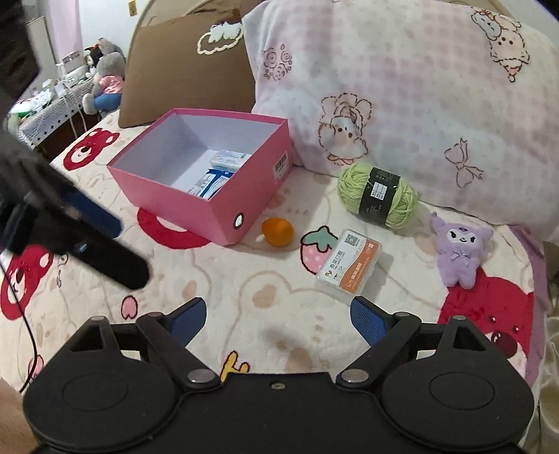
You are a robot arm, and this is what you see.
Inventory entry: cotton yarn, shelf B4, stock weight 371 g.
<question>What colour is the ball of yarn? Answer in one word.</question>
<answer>Green</answer>
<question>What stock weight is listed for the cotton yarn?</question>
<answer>371 g</answer>
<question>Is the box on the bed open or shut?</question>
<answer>The box is open at the top.</answer>
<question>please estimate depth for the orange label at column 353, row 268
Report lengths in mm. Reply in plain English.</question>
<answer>About 309 millimeters.</answer>
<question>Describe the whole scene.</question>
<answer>A bed with a patterned cover holds an open box, a ball of yarn, a small plush toy, a small orange object and a small carton. Pillows sit at the back of the bed, and black gripper parts show at the left and bottom edges of the view.</answer>
